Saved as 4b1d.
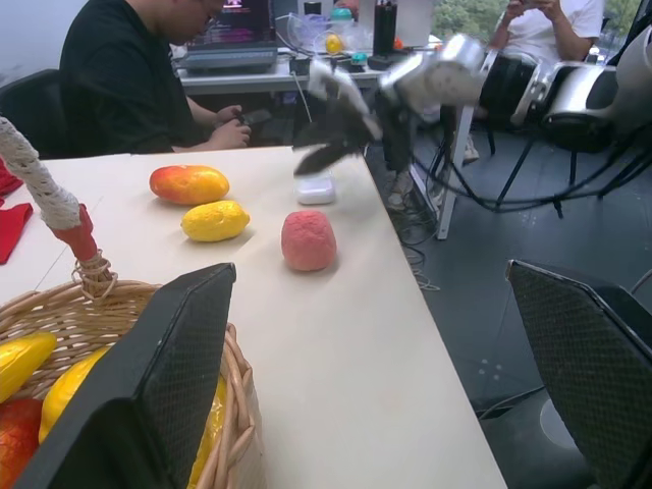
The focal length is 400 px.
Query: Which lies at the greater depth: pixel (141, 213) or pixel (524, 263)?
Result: Pixel (141, 213)
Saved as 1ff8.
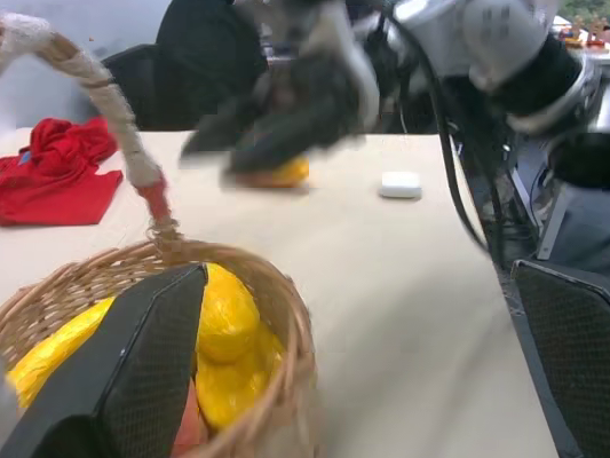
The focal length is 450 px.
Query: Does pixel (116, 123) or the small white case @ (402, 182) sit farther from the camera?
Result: The small white case @ (402, 182)
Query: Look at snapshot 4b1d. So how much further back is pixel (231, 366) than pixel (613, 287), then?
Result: Roughly 12.7 cm
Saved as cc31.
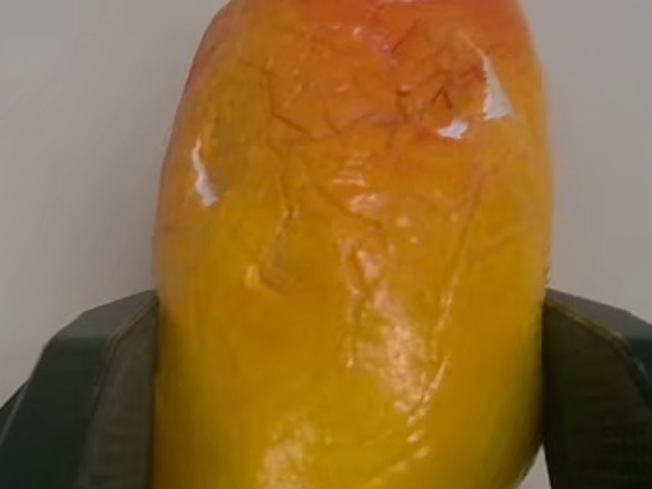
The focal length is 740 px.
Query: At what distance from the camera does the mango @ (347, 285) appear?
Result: Roughly 7.5 cm
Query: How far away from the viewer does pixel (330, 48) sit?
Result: Roughly 8.5 cm
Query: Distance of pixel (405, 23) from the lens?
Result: Roughly 8.8 cm
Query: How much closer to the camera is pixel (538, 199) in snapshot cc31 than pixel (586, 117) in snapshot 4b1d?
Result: 25.6 cm
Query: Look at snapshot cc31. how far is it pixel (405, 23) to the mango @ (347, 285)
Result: Roughly 3.3 cm
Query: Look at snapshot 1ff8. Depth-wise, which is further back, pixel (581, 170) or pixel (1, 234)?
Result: Pixel (1, 234)
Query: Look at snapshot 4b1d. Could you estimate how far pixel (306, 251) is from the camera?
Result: Roughly 42.8 cm
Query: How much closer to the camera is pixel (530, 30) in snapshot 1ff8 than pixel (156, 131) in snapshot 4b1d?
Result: 61.4 cm
